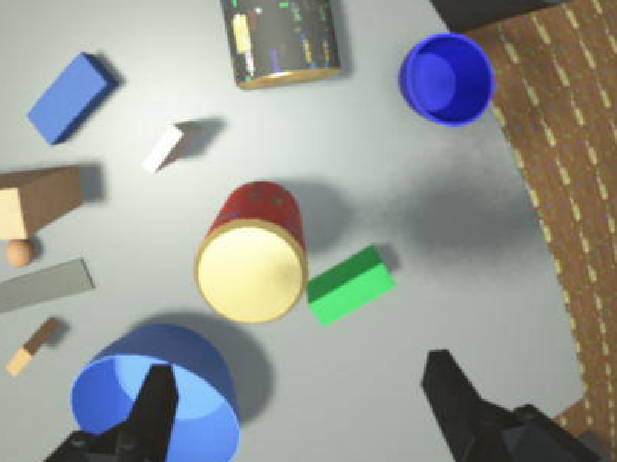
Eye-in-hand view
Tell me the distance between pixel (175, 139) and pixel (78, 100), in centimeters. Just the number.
11
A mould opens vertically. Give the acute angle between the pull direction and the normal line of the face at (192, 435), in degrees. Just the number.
73
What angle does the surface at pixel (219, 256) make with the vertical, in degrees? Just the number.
90
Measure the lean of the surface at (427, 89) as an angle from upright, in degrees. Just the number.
90
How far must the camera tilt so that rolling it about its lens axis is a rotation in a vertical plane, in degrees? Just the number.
72
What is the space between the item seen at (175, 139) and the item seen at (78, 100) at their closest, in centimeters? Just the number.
7
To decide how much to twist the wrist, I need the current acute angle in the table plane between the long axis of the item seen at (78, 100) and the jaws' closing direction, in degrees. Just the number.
37
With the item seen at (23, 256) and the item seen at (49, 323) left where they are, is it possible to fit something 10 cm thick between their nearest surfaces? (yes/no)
no
